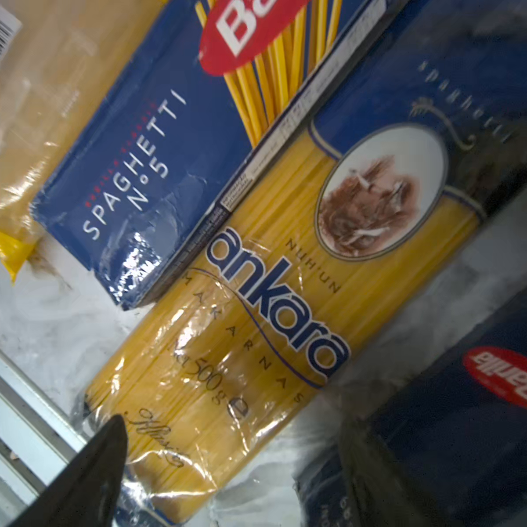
Input: In gripper-forward terms, how far away is the long yellow spaghetti bag at pixel <429, 138> from the tips?
Output: 0.059 m.
Input: Please state the horizontal and vertical adjustment that aligns the gripper's axis with the long yellow spaghetti bag at pixel <429, 138>.
Output: 0.074 m right / 0.077 m up.
